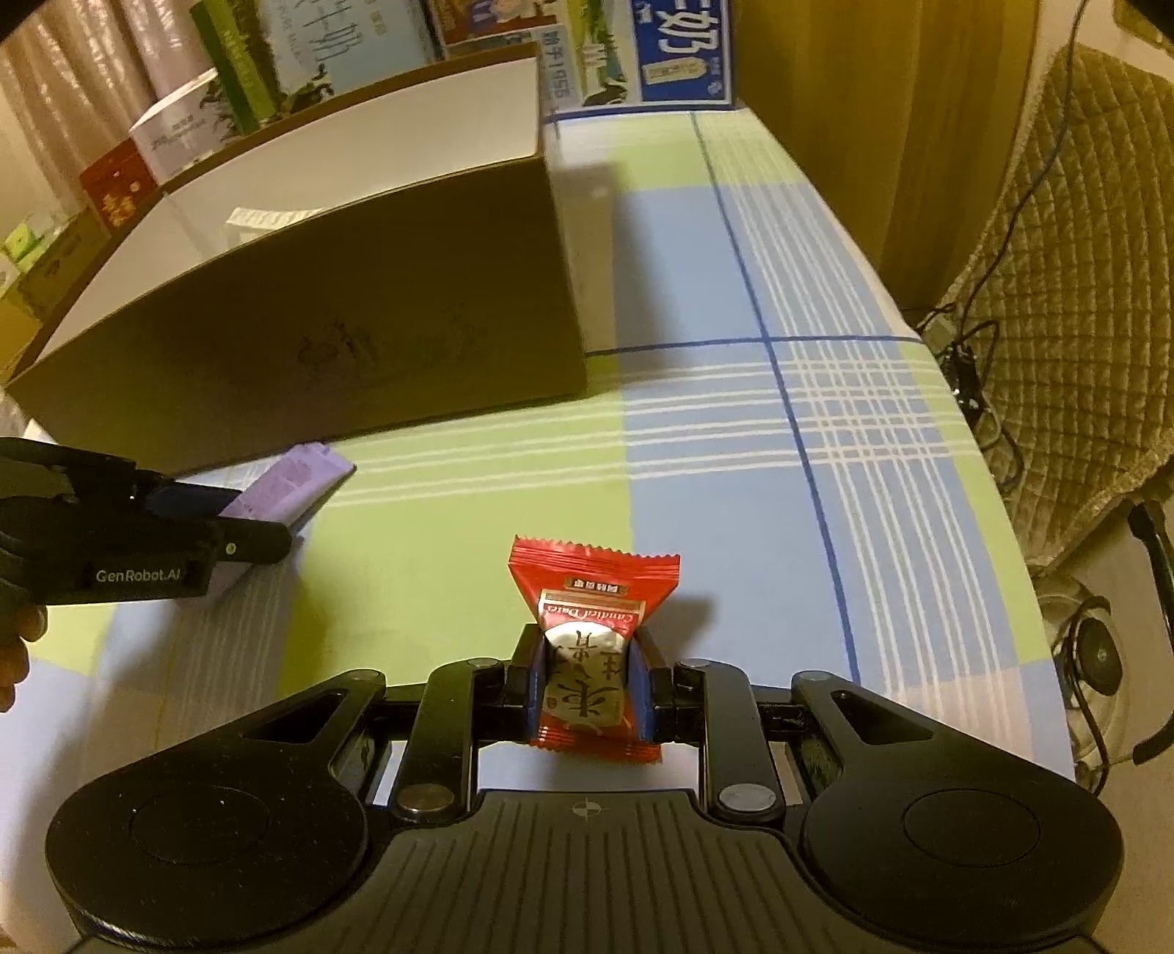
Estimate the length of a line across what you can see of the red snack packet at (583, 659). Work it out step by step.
Real span ≈ 5.6 cm
Opposite edges: (574, 751), (596, 547)
Apparent span = √((596 − 574)² + (751 − 547)²) = 205 px
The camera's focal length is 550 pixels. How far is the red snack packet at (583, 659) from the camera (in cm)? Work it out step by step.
Distance = focal length × real span ÷ apparent span = 550 × 5.6 ÷ 205 = 15.0 cm
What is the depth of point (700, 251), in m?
0.300
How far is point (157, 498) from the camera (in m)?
0.193
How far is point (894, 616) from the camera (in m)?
0.175
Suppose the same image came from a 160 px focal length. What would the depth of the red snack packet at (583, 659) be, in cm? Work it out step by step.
Distance = focal length × real span ÷ apparent span = 160 × 5.6 ÷ 205 = 4.4 cm
